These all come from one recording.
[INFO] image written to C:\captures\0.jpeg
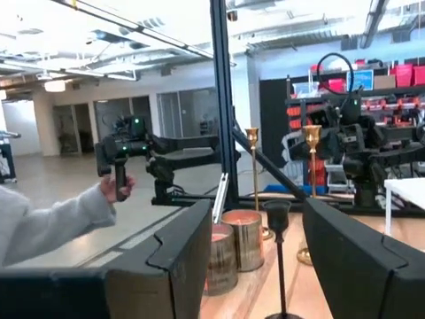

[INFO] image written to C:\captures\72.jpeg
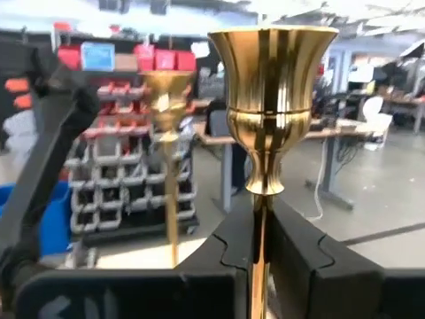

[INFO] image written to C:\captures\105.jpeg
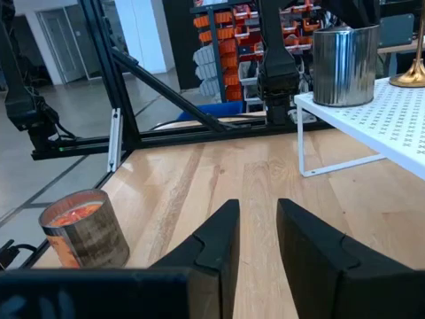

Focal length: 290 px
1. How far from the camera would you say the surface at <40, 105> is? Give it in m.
Approximately 0.73 metres.
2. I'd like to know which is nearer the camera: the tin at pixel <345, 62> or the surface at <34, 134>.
The tin at pixel <345, 62>.
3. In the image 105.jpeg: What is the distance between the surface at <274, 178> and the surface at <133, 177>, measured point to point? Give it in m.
Approximately 0.28 metres.
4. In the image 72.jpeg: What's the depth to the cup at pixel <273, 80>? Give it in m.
Approximately 0.08 metres.
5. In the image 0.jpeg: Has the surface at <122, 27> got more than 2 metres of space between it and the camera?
Yes.
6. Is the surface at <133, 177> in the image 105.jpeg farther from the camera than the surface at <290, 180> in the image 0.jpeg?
No.
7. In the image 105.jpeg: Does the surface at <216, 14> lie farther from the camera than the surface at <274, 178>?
Yes.
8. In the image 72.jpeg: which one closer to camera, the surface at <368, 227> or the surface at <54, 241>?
The surface at <54, 241>.
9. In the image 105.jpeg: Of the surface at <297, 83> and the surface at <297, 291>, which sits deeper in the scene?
The surface at <297, 83>.
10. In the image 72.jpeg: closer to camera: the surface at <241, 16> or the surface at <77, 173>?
The surface at <77, 173>.
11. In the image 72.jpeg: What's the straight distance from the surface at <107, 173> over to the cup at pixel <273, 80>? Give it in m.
Approximately 2.08 metres.
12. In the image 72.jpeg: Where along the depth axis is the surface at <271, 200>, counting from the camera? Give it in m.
Approximately 0.09 metres.
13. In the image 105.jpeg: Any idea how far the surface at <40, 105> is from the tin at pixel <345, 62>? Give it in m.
Approximately 0.71 metres.
